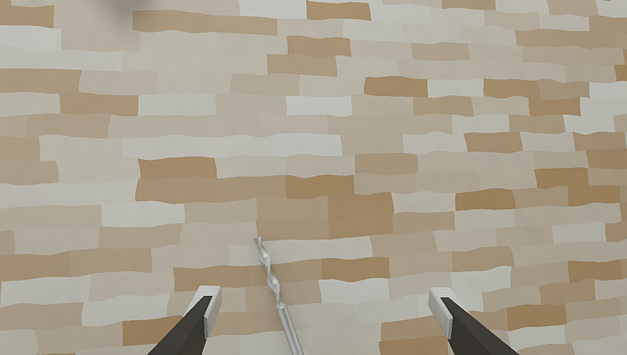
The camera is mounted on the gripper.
Need depth of pixel (x=360, y=49) from the camera. [m] Leave out the unit. 0.229
What's the camera depth reading for pixel (x=146, y=276), in m? Leave out the unit. 0.193
Is pixel (x=367, y=262) nearer the camera than pixel (x=546, y=103), or is it the reverse? pixel (x=367, y=262)
